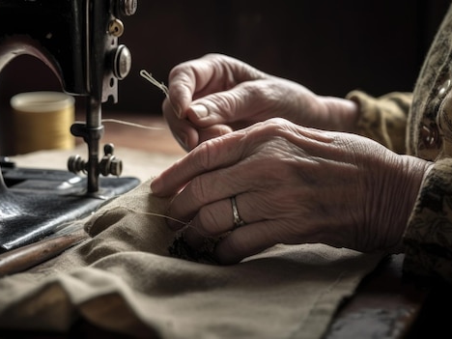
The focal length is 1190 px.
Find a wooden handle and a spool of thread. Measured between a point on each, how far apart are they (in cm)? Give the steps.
Wooden handle: pixel (28, 256), depth ≈ 59.5 cm
Spool of thread: pixel (42, 121), depth ≈ 98.8 cm
Gap in the image plane ≈ 9.0 cm
Depth gap = 98.8 - 59.5 = 39.3 cm
Straight-line distance = √(gap in the image plane² + depth gap²) = √(9.0² + 39.3²) = 40.3 cm
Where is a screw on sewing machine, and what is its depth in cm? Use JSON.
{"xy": [103, 164], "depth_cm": 72.3}
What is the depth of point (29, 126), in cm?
99.2
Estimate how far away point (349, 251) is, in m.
0.612
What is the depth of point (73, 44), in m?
0.665
